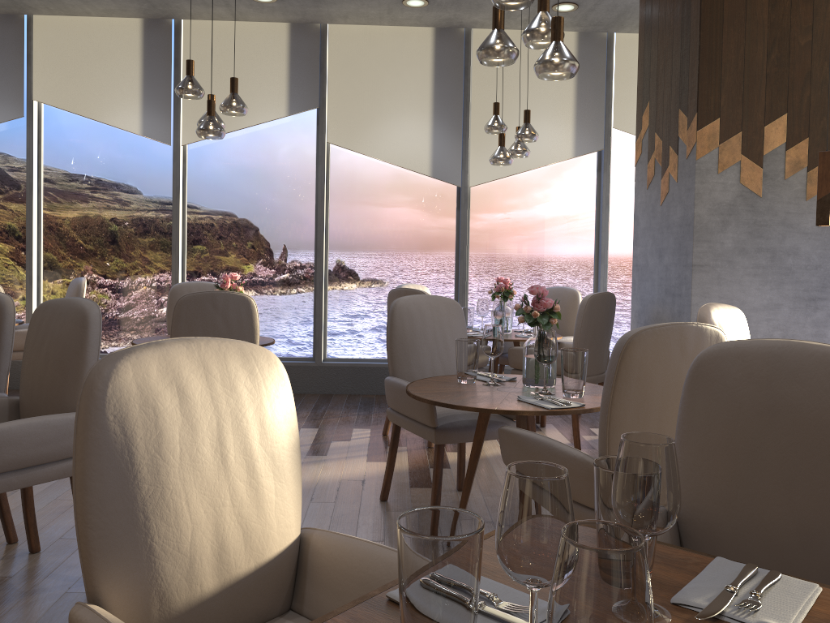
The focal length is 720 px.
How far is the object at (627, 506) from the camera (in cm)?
109.9
